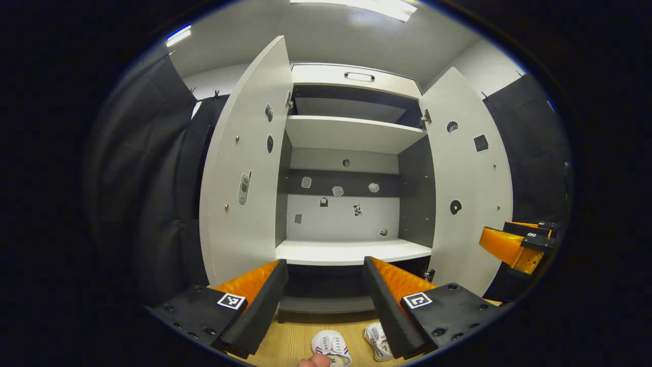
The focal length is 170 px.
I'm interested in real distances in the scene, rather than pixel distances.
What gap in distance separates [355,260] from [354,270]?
305 mm

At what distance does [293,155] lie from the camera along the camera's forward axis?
68.3 cm

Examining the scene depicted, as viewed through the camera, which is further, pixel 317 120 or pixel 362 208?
pixel 362 208

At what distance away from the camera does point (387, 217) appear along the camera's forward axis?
671mm

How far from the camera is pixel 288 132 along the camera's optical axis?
0.565 meters

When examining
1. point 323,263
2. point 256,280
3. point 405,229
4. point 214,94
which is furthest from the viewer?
point 214,94

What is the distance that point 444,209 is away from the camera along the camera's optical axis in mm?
383

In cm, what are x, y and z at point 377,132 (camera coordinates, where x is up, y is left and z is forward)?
(20.4, -18.5, 52.8)

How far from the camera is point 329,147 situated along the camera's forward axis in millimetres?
678

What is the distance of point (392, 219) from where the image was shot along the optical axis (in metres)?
0.671

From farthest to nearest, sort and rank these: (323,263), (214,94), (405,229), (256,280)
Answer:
(214,94) → (405,229) → (323,263) → (256,280)

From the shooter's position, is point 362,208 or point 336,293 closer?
point 336,293

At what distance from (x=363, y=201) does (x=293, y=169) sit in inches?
13.26

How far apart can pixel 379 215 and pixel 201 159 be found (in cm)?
105.6

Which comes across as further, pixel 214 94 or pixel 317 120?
pixel 214 94

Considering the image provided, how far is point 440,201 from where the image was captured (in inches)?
15.88

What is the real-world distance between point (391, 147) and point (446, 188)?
324 millimetres

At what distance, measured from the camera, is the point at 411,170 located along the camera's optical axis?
597 millimetres

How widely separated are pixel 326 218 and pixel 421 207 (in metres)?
0.382

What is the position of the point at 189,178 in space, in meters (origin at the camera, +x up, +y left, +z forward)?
(0.039, 0.817, 0.732)

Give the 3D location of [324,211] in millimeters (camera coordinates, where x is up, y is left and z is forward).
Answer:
(-132, 0, 665)

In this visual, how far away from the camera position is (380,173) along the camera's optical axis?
27.18 inches

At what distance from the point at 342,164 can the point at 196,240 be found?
98.2cm
